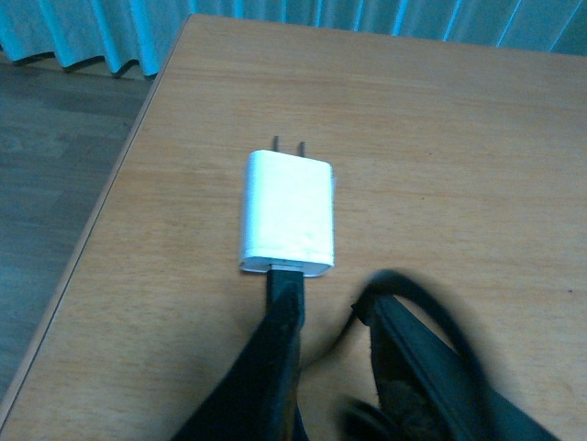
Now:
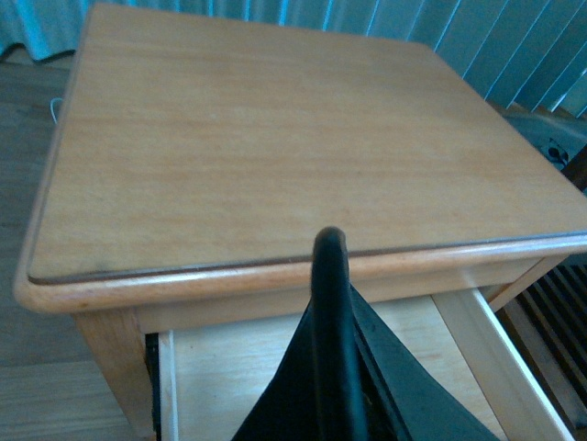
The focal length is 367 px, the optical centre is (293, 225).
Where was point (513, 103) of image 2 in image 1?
out of view
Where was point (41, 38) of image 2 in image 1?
[153, 55]
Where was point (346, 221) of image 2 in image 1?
[570, 415]
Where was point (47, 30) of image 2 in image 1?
[159, 48]
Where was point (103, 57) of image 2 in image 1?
[186, 81]
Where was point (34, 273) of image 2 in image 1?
out of view
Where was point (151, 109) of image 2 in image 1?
[237, 160]
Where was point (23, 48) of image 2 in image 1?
[137, 64]
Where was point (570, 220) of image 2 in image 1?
out of view
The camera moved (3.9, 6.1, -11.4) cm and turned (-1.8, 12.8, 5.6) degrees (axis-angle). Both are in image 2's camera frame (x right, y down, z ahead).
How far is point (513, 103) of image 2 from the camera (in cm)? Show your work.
In image 1: out of view, so can't triangulate
Depth by eye ~ 173.9 cm
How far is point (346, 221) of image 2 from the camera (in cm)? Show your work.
In image 1: (570, 415)
Lens distortion: small
With the camera's turn undone = (570, 415) rotated by (1.8, -12.8, -5.6) degrees = (469, 357)
Shift in y = 357 - 221 = 136 px
Pixels from centre = 357 - 225 = 132 px
Depth = (focal length * move down - pixels from centre * move ahead) / shift = (367 * 6.1 - 132 * (-11.4)) / 136 = (2238.7 - (-1504.8)) / 136 = 3743.5 / 136 = 27.5 cm
